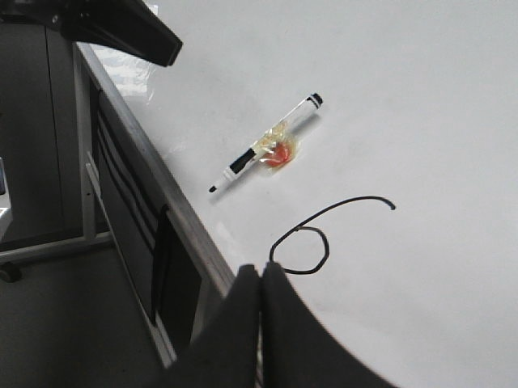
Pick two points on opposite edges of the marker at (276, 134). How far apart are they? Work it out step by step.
Physical size ≈ 14.6 cm
Opposite edges: (211, 192), (319, 96)
Size in the image = sqrt((319 - 211)^2 + (192 - 96)^2) = 144 px
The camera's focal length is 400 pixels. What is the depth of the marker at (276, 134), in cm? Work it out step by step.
Depth = focal length * physical size / size in the image = 400 * 14.6 / 144 = 40.6 cm
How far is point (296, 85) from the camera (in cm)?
43.2
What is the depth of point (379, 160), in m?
0.344
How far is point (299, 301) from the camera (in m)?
0.087
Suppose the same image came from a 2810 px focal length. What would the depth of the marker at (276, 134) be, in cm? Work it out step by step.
Depth = focal length * physical size / size in the image = 2810 * 14.6 / 144 = 284.9 cm
